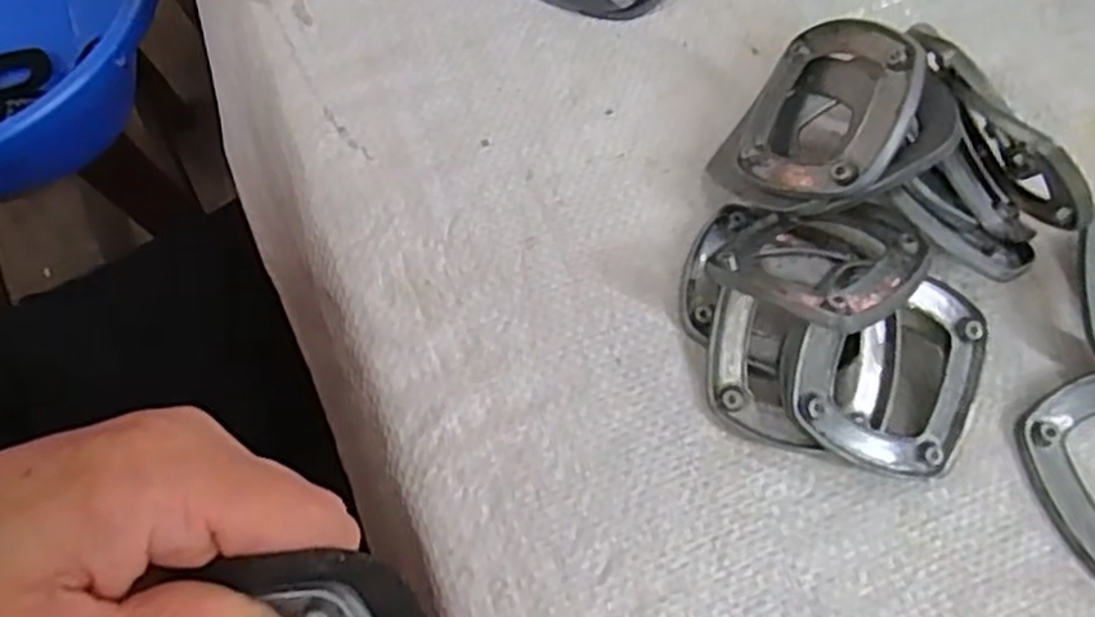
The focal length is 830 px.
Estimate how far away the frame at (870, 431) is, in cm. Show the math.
Endpoints: (784, 369), (982, 369)
Actual span ≈ 6.1 cm
Span in pixels = 982 − 784 = 198 px
Depth = focal length × actual span ÷ span in pixels = 830 × 6.1 ÷ 198 = 25.6 cm
